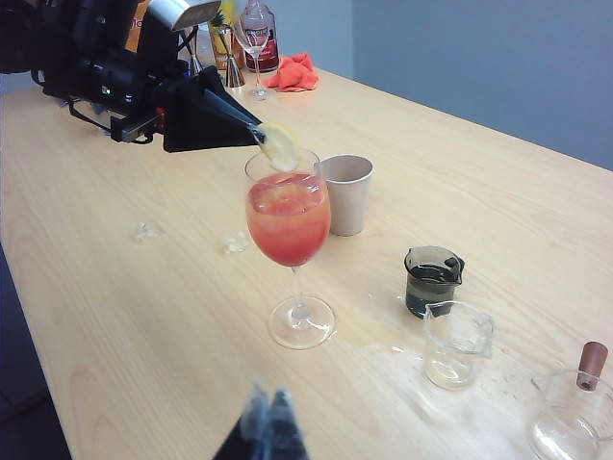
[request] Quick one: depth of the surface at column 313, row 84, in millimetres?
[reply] The surface at column 313, row 84 has a depth from the camera of 1065 mm.
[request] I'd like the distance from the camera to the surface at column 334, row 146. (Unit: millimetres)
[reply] The photo places the surface at column 334, row 146 at a depth of 818 mm.
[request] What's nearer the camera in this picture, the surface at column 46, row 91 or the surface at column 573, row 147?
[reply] Between the surface at column 46, row 91 and the surface at column 573, row 147, the one that comes first in depth is the surface at column 46, row 91.
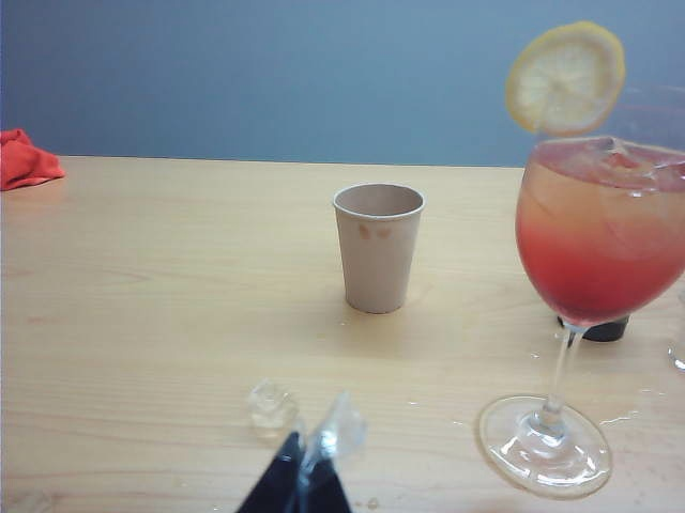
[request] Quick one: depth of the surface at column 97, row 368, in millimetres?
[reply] The surface at column 97, row 368 has a depth from the camera of 349 mm.
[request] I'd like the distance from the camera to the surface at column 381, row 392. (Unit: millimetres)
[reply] The photo places the surface at column 381, row 392 at a depth of 328 mm.
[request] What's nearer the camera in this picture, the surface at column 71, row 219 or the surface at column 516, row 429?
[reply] Between the surface at column 71, row 219 and the surface at column 516, row 429, the one that comes first in depth is the surface at column 516, row 429.
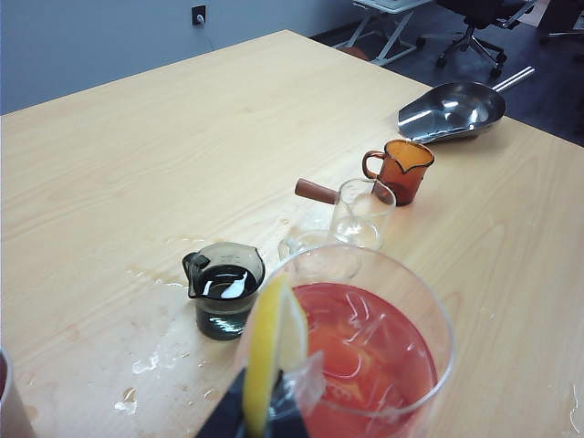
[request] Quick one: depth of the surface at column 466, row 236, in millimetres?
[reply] The surface at column 466, row 236 has a depth from the camera of 484 mm.
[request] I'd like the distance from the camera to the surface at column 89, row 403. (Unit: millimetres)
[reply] The photo places the surface at column 89, row 403 at a depth of 294 mm.
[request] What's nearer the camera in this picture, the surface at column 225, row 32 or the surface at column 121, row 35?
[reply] Between the surface at column 225, row 32 and the surface at column 121, row 35, the one that comes first in depth is the surface at column 121, row 35.
